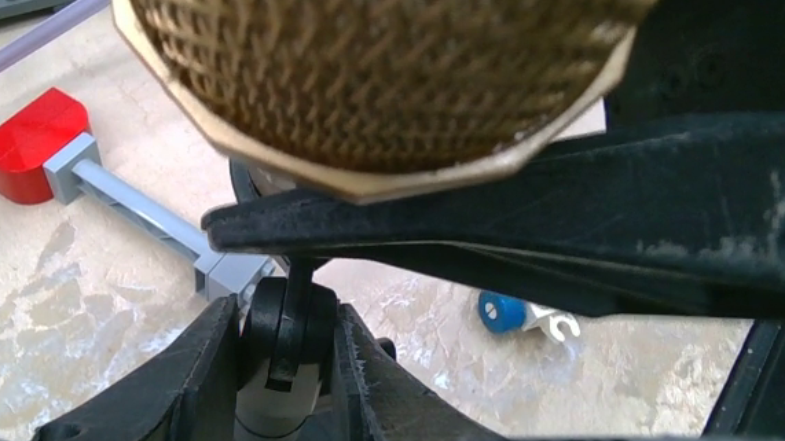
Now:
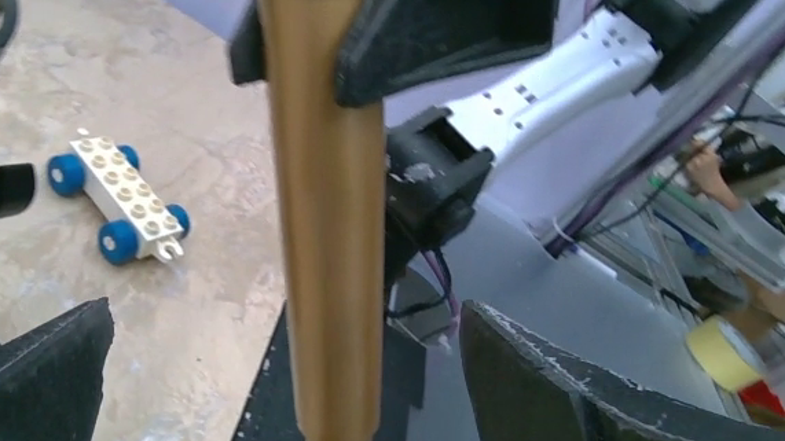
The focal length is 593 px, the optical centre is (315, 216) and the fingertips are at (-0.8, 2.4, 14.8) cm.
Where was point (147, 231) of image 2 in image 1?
[536, 306]
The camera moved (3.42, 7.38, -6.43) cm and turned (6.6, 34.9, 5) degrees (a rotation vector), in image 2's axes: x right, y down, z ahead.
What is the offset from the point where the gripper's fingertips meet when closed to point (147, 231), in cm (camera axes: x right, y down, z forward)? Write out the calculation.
Same point in image 1: (536, 306)
Lens distortion: small
With the camera's turn undone = (536, 306) rotated by (-6.6, -34.9, -5) degrees = (173, 371)
Parallax in y = 371 - 231 = 140 px
Pixels from centre = 371 - 216 = 155 px
Depth = (focal length * move down - pixels from centre * move ahead) / parallax = (593 * 7.38 - 155 * (-6.43)) / 140 = (4376.34 - (-996.65)) / 140 = 5372.99 / 140 = 38.4 cm
Right of the camera = (x - centre x) * depth / focal length = (147 - 315) * 38.4 / 593 = -10.9 cm
Down from the camera = (y - centre y) * depth / focal length = (231 - 216) * 38.4 / 593 = 1.0 cm
From the fingertips = (right, down, depth) - fingertips = (-10.9, 1.0, 38.4) - (-0.8, 2.4, 14.8) = (-10.1, -1.4, 23.6) cm
Between the fingers? no
